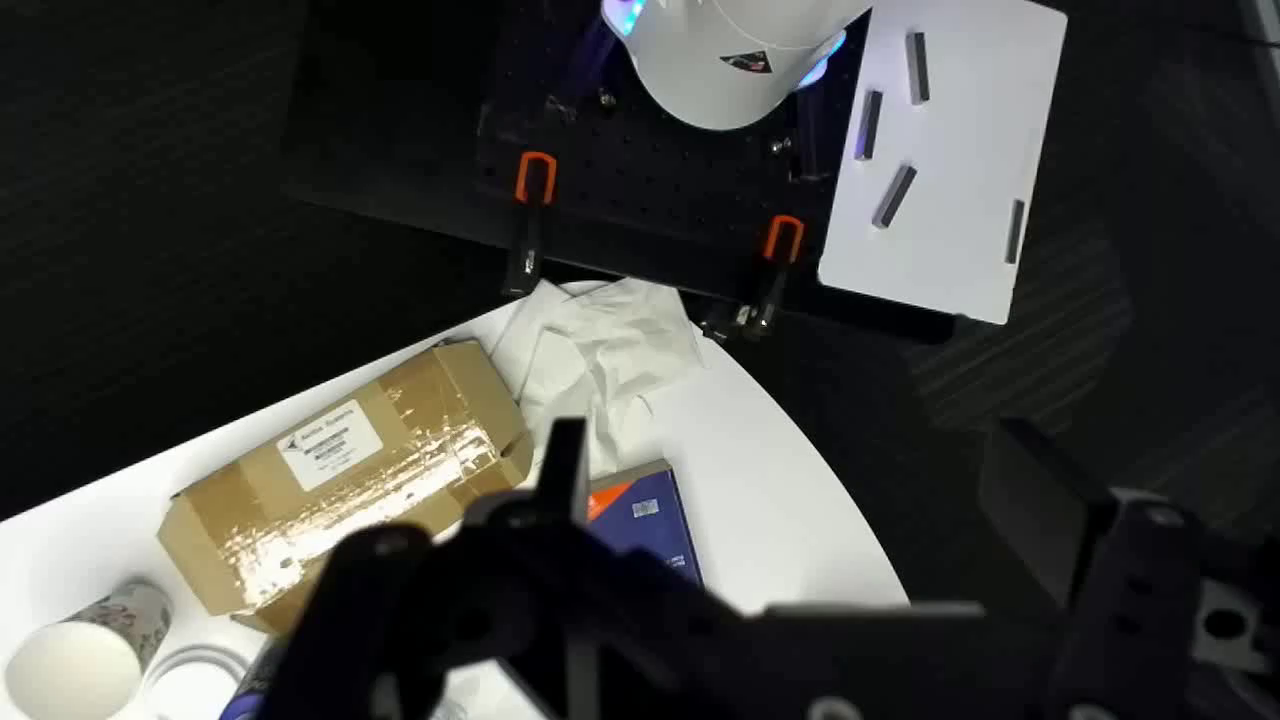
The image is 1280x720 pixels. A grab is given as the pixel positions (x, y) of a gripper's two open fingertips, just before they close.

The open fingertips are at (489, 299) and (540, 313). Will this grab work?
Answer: No

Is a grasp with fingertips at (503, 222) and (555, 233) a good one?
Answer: Yes

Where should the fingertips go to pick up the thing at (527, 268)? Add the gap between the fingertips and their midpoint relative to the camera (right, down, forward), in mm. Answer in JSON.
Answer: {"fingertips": [[501, 229], [555, 239]], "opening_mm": 45, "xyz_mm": [-98, -107, 610]}

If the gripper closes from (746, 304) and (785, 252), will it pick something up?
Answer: No

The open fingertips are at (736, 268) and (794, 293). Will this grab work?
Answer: Yes

